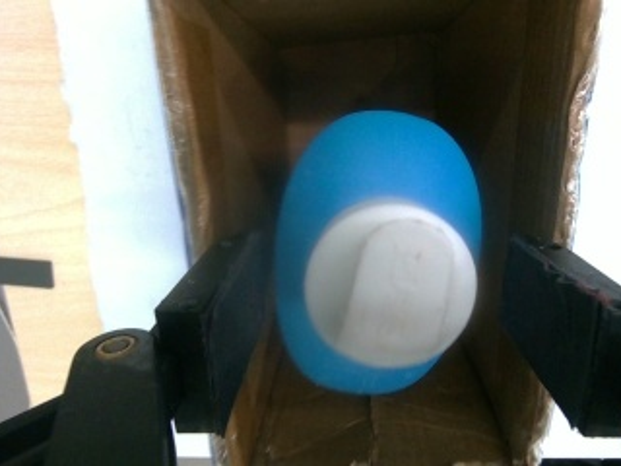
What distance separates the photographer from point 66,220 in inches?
11.69

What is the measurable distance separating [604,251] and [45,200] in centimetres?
38.1

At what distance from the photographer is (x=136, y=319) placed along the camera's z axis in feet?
1.033

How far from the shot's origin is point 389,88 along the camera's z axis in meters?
0.260

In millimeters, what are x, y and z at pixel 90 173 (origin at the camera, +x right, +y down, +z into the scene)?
(-141, -38, 280)

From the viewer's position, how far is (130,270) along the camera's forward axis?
301 mm

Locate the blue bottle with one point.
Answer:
(377, 251)

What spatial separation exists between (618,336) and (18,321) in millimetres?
384

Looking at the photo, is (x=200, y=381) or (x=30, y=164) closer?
(x=200, y=381)

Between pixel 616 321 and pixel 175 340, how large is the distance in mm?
73

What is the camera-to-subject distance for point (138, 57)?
0.840ft

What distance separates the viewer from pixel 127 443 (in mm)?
52

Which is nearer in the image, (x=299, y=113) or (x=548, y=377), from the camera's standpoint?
(x=548, y=377)

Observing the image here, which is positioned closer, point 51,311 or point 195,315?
point 195,315

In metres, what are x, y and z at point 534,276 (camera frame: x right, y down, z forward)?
(0.048, 0.009, 0.087)

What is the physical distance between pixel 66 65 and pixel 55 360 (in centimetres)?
21.9

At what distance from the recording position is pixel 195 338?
0.236 feet

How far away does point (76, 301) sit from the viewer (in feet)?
1.041
